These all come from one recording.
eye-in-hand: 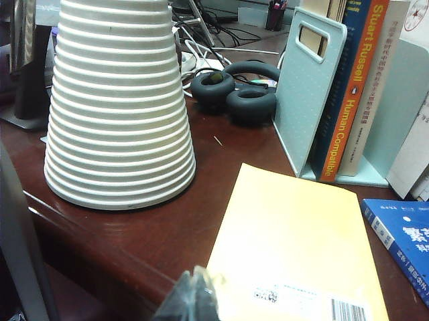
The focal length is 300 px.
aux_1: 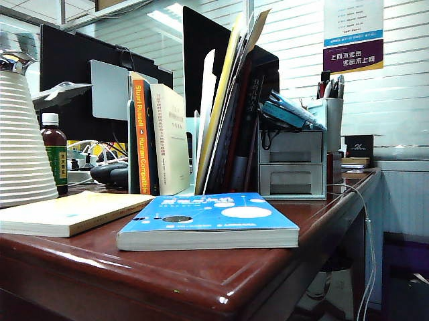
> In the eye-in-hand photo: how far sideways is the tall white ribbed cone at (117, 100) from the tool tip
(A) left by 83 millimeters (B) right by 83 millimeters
(A)
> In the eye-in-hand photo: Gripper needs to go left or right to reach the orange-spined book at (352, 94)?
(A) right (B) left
(A)
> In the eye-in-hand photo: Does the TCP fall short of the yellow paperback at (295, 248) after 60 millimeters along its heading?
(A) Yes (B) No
(A)
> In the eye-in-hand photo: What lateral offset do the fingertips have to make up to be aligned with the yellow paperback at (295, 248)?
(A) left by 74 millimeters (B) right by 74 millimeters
(B)
